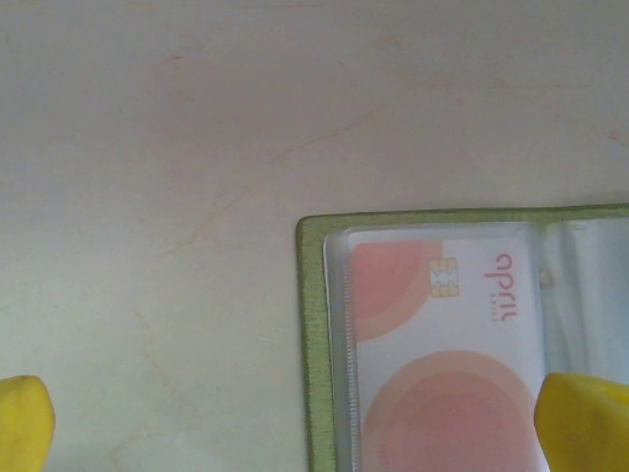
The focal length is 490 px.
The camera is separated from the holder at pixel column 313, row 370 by 5.7 inches.
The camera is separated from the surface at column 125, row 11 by 5.7 inches.
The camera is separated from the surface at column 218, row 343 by 5.6 inches.
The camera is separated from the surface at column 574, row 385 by 3.4 inches.
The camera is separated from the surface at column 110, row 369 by 5.4 inches.
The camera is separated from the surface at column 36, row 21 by 5.5 inches.
